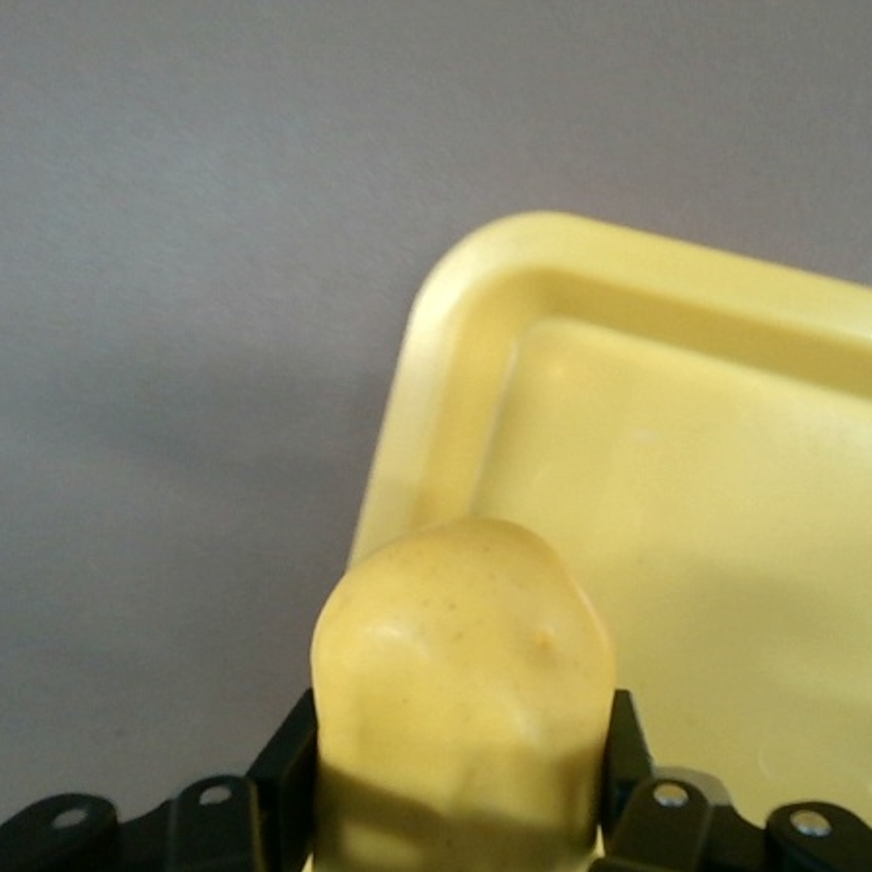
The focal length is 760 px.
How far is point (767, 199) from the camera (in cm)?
21.2
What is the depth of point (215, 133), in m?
0.24
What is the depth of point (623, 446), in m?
0.23
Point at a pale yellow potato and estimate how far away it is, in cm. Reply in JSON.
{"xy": [466, 662], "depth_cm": 13.1}
